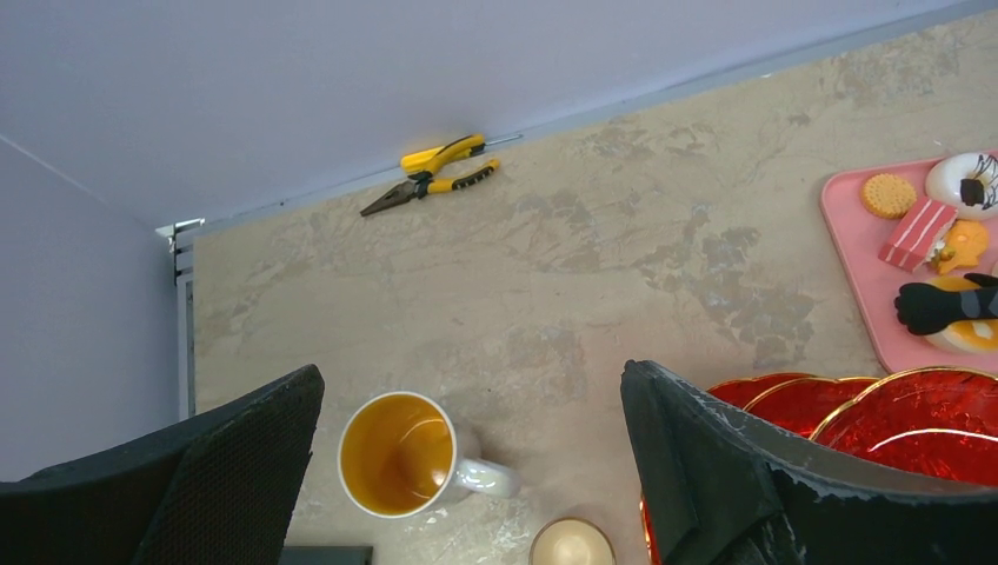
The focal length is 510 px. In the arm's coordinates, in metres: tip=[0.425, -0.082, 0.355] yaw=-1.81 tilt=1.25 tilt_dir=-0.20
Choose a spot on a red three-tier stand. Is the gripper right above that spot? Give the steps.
Red three-tier stand: at (919, 417)
Where the gripper would land: (540, 464)
Error right in the image ≈ 0.184 m
Error up in the image ≈ 0.000 m
Image right, in the arm's axes = (cos(yaw), sin(yaw)) = (cos(-1.81), sin(-1.81)) = (-0.237, -0.972)
Image up, in the arm's axes = (-sin(yaw), cos(yaw)) = (0.972, -0.237)
Move = error right · image right + error up · image up = 0.184 · (-0.237, -0.972) + 0.000 · (0.972, -0.237) = (-0.044, -0.179) m
Target = tip + move = (0.425, -0.082) + (-0.044, -0.179) = (0.381, -0.261) m
Distance to move = √((-0.044)² + (-0.179)²) = 0.184 m
Lined up (within 0.02 m)? 0.184 ≥ 0.02, so no
